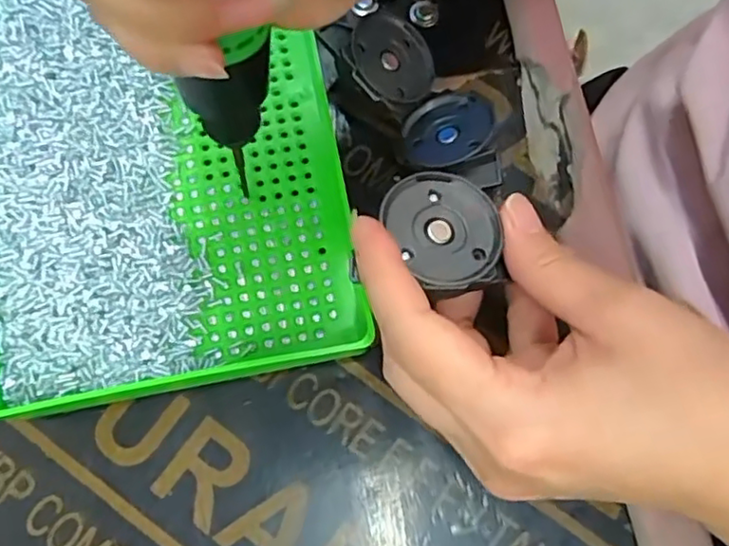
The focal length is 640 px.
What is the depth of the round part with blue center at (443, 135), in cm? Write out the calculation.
Edges: (401, 130), (494, 130)
Actual size ~ 4.0 cm
Size in the image = 494 - 401 = 93 px
Distance = focal length * actual size / size in the image = 640 * 4.0 / 93 = 27.5 cm
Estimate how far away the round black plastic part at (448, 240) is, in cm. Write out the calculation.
Edges: (380, 220), (500, 220)
Actual size ~ 4.2 cm
Size in the image = 500 - 380 = 120 px
Distance = focal length * actual size / size in the image = 640 * 4.2 / 120 = 22.4 cm
